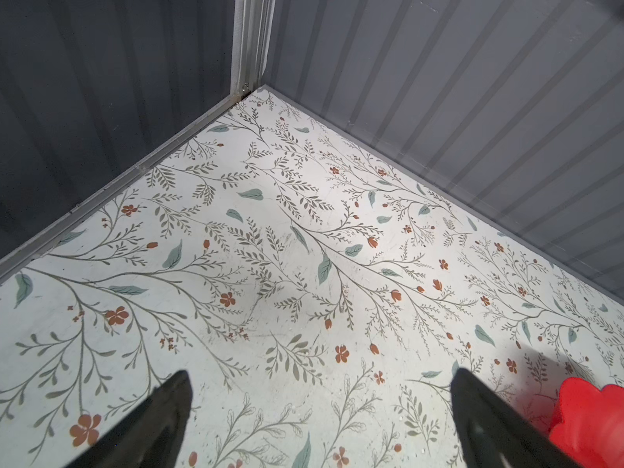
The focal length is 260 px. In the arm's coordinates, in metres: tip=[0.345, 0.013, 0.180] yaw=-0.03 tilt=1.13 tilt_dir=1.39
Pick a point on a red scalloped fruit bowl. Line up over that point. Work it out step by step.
Red scalloped fruit bowl: at (605, 428)
Spot straight below the gripper: (254, 420)
Offset right in the picture ~ 0.407 m
Offset up in the picture ~ -0.005 m
Picture right, in the arm's axes = (cos(yaw), sin(yaw)) = (cos(-0.03), sin(-0.03)) = (1.000, -0.030)
Picture up, in the arm's axes = (-sin(yaw), cos(yaw)) = (0.030, 1.000)
Move = offset right * picture right + offset up * picture up = 0.407 * (1.000, -0.030) + (-0.005) * (0.030, 1.000) = (0.407, -0.017) m
New position = tip + move = (0.345, 0.013) + (0.407, -0.017) = (0.752, -0.004) m
Length of the move = sqrt(0.407**2 + (-0.017)**2) = 0.407 m
Lined up already (within 0.02 m)? 0.407 >= 0.02, so no
